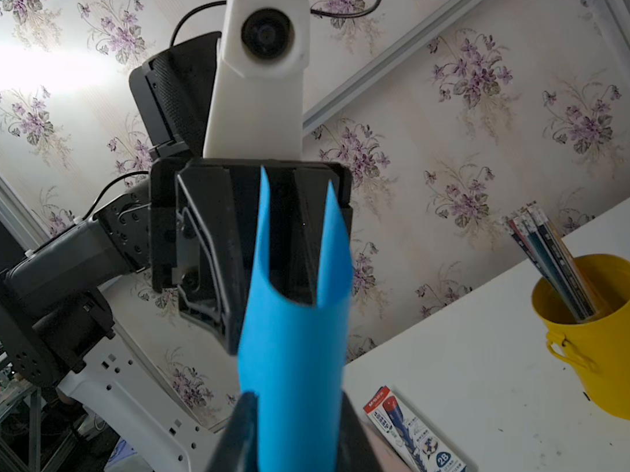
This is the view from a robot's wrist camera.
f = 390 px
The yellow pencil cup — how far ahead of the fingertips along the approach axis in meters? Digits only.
0.189
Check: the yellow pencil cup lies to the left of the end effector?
no
